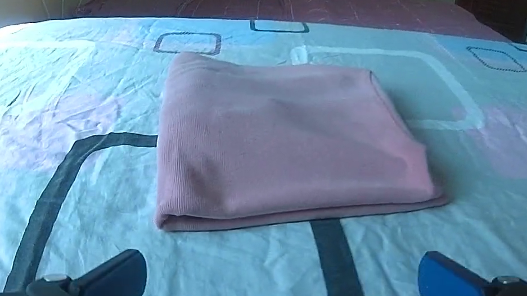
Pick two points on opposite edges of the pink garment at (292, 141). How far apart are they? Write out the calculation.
Physical size ≈ 24.0 cm
Edge pixels: (157, 141), (419, 141)
Size in pixels = 419 − 157 = 262 px
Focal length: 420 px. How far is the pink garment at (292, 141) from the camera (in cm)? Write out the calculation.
Distance from the camera = focal length × physical size ÷ size in pixels = 420 × 24.0 ÷ 262 = 38.5 cm
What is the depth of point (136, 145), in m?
0.396
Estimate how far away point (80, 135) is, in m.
0.403
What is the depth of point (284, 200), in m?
0.326
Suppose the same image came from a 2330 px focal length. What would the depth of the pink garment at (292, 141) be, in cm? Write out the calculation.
Distance from the camera = focal length × physical size ÷ size in pixels = 2330 × 24.0 ÷ 262 = 213.4 cm
